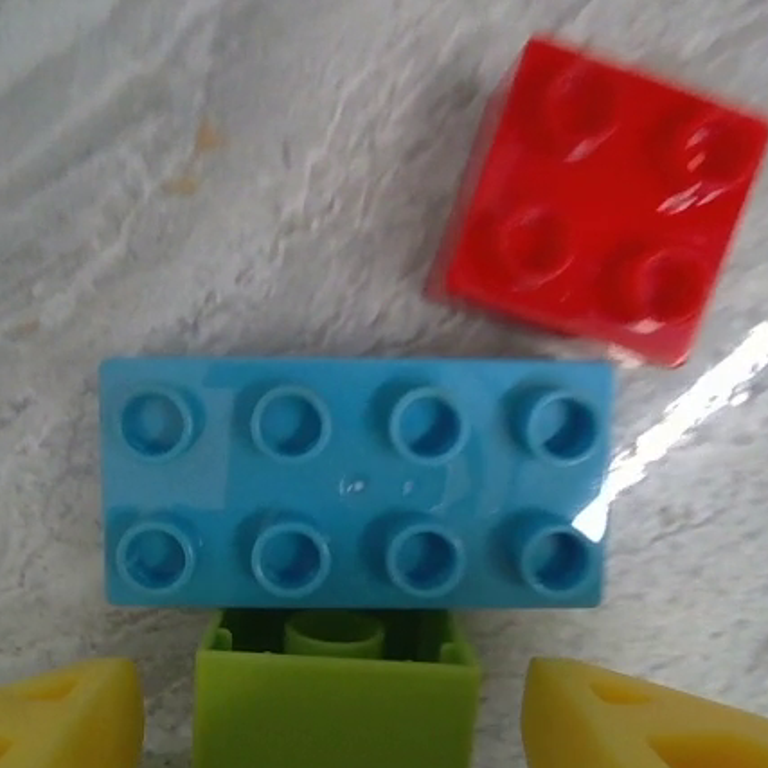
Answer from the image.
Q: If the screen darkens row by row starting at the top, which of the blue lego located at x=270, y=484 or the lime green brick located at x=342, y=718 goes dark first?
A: the blue lego
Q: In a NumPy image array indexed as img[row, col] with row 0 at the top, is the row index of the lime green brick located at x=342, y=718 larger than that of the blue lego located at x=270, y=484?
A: yes
